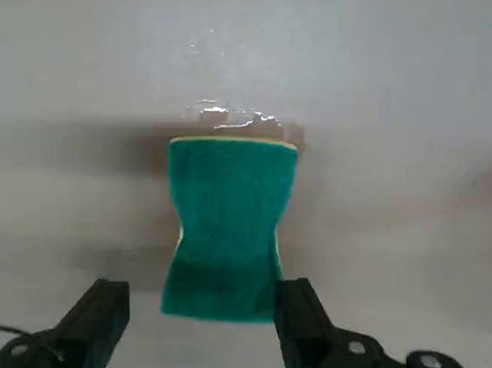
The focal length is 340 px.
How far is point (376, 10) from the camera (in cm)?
19.0
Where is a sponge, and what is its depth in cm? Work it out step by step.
Position in the image: (231, 184)
Endpoints: (224, 320), (234, 138)
Apparent size = sqrt((234 - 224)**2 + (320 - 138)**2) = 182 px
Real size ~ 9.9 cm
Depth = focal length * real size / apparent size = 340 * 9.9 / 182 = 18.5 cm
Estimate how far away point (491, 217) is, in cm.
22.1
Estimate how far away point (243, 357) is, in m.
0.24
